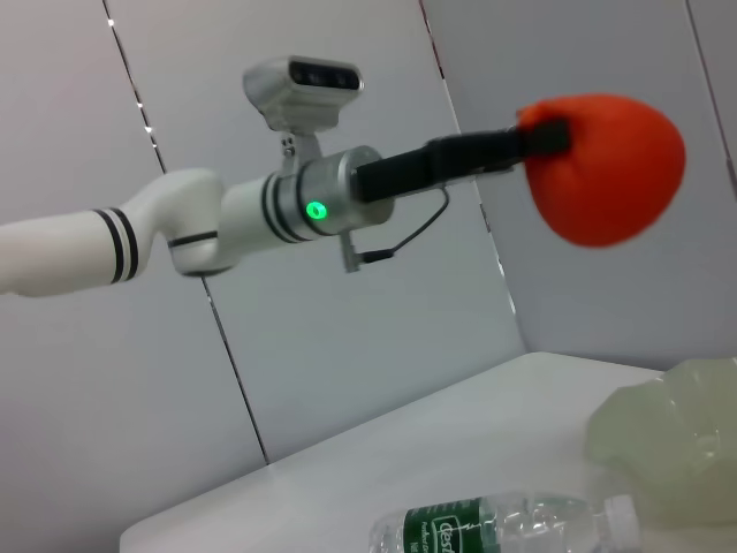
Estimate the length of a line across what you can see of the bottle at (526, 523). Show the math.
Physical size ≈ 18.0 cm
Edge pixels: (375, 523), (637, 523)
Apparent size = 637 − 375 = 262 px
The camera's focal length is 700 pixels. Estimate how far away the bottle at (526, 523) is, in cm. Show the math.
Depth = focal length × physical size ÷ apparent size = 700 × 18.0 ÷ 262 = 48.1 cm
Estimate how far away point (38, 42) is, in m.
0.79
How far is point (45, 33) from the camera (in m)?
0.79
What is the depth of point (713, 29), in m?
0.59
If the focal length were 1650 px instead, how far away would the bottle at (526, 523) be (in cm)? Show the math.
Depth = focal length × physical size ÷ apparent size = 1650 × 18.0 ÷ 262 = 113.4 cm
